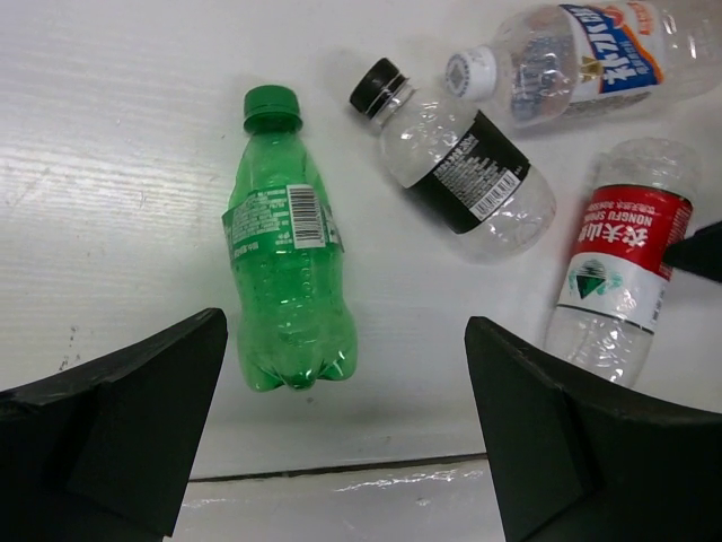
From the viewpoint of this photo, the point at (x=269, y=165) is 215 millimeters away.
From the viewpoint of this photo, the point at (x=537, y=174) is 250 millimeters away.
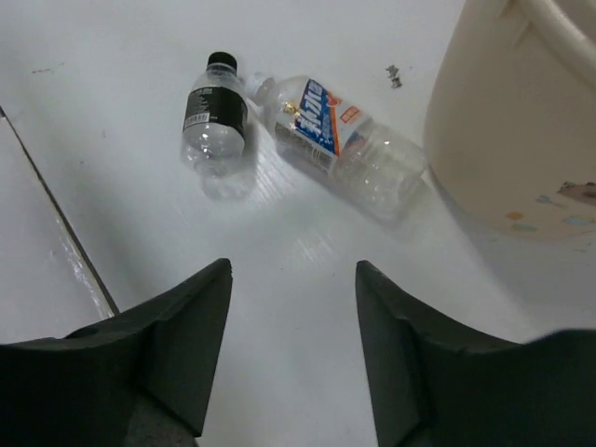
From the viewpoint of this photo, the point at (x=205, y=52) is 432 millimeters away.
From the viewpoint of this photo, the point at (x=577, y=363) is 33 millimeters away.
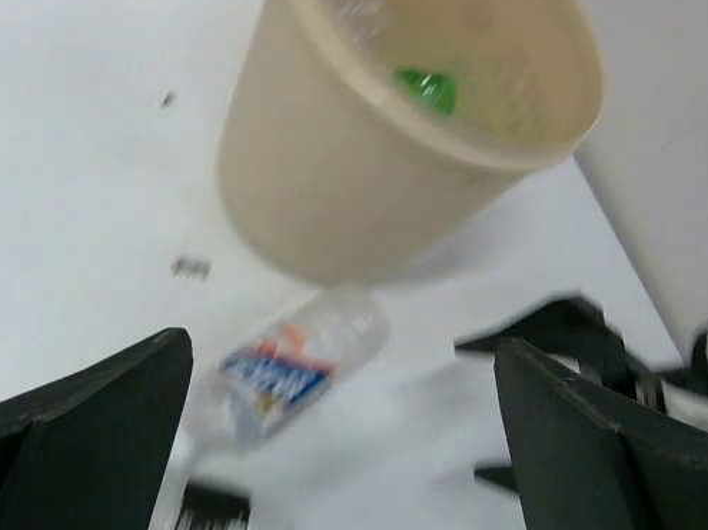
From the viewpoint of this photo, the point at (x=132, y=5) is 549 millimeters away.
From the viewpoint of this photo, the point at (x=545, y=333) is 314 millimeters away.
